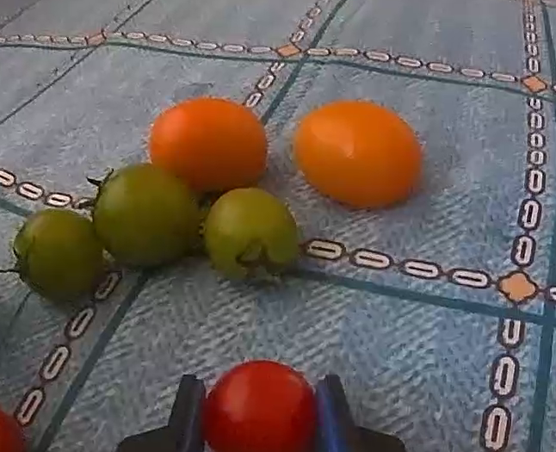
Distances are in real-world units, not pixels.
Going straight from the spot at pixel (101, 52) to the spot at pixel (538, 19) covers 26.4 centimetres.
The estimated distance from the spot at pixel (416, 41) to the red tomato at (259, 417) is 22.5 centimetres.
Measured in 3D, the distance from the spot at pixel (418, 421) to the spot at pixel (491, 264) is 5.9 centimetres.
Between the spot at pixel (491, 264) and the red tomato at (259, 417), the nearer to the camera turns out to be the red tomato at (259, 417).
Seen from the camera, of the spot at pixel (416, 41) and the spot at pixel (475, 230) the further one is the spot at pixel (416, 41).
